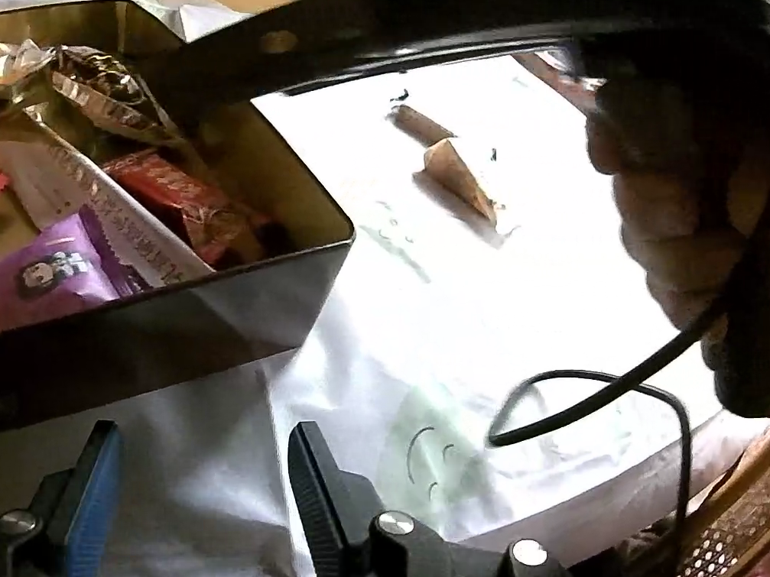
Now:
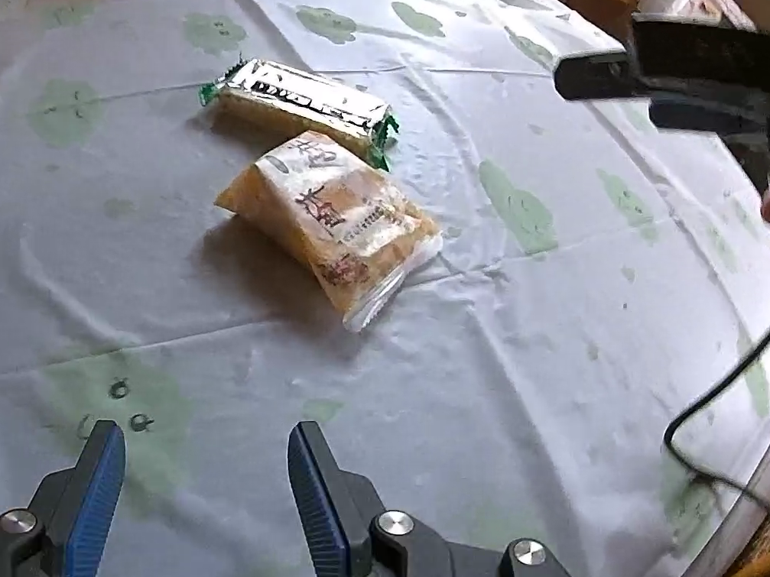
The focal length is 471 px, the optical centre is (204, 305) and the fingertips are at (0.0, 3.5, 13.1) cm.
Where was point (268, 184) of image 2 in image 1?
[455, 151]
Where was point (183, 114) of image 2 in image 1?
[377, 110]
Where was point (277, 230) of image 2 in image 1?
[455, 177]
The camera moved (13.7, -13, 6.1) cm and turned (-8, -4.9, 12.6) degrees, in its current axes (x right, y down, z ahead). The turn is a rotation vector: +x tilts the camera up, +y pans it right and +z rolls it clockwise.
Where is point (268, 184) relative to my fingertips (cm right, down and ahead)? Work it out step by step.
Same point in image 1: (455, 151)
Lens distortion: too large to triangulate
Estimated depth ≈ 18.1 cm
Right of the camera ≈ 2.5 cm
Down from the camera ≈ -4.8 cm
From the fingertips = (right, down, depth) - fingertips = (2.5, -4.8, 18.1) - (0.0, 3.5, 13.1) = (2.5, -8.3, 5.0) cm
Between the fingers? no
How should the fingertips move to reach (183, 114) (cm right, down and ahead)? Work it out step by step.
Same point in image 1: (377, 110)
Lens distortion: too large to triangulate
Estimated depth ≈ 24.6 cm
Right of the camera ≈ -1.1 cm
Down from the camera ≈ -10.6 cm
From the fingertips = (right, down, depth) - fingertips = (-1.1, -10.6, 24.6) - (0.0, 3.5, 13.1) = (-1.1, -14.1, 11.5) cm
Between the fingers? no
